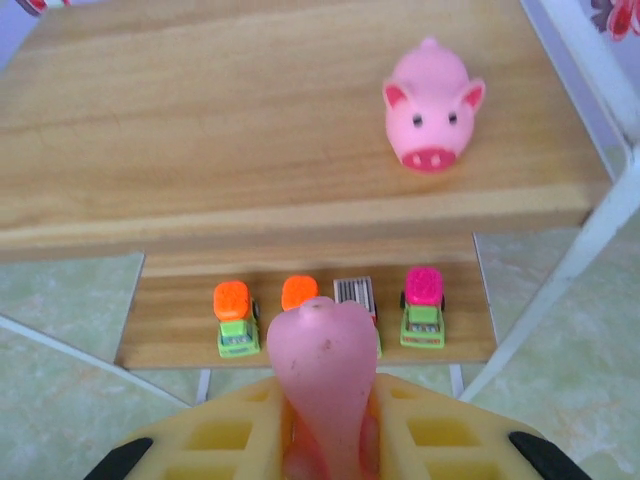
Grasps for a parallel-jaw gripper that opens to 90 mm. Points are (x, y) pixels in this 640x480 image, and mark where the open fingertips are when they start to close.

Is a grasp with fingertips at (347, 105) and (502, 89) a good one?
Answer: Yes

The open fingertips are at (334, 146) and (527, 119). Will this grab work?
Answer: Yes

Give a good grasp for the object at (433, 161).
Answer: [[354, 134], [489, 104]]

